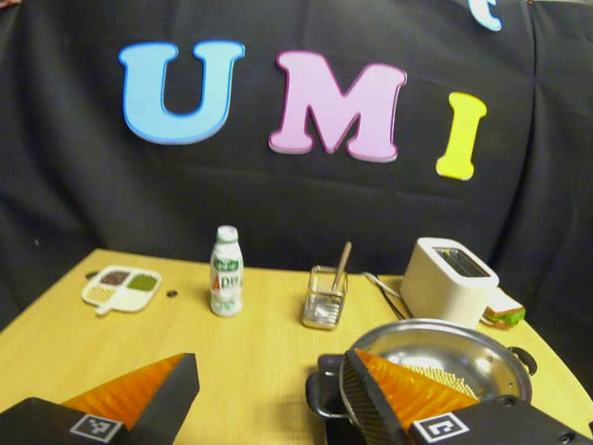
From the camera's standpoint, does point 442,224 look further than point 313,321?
Yes

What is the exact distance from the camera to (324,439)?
31.9cm

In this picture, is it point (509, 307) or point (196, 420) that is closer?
point (196, 420)

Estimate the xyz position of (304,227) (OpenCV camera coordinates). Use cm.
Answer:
(2.1, 1.5, 81.4)

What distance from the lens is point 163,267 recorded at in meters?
0.73

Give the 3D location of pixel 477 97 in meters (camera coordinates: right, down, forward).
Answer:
(0.559, -0.420, 0.725)

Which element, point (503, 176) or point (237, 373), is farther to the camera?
point (503, 176)

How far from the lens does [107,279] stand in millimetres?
594

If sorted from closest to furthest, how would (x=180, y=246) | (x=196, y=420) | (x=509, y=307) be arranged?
(x=196, y=420) → (x=509, y=307) → (x=180, y=246)

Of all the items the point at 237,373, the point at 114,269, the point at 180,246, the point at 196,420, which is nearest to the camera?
the point at 196,420

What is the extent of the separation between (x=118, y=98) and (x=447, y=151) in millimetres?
920

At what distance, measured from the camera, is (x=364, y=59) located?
658 millimetres

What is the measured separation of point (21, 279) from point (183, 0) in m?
1.09

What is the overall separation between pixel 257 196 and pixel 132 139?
14.73 inches

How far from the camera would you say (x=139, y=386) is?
0.10 m

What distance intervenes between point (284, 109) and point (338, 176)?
24.2cm

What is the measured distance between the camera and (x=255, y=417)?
1.156 ft

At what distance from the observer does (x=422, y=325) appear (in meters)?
0.41

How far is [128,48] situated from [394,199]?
0.87m

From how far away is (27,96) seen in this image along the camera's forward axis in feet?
1.77

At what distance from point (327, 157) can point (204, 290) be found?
0.49m

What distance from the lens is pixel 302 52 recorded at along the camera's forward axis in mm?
640

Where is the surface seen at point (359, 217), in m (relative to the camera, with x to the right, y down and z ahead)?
(0.175, -0.015, 0.833)
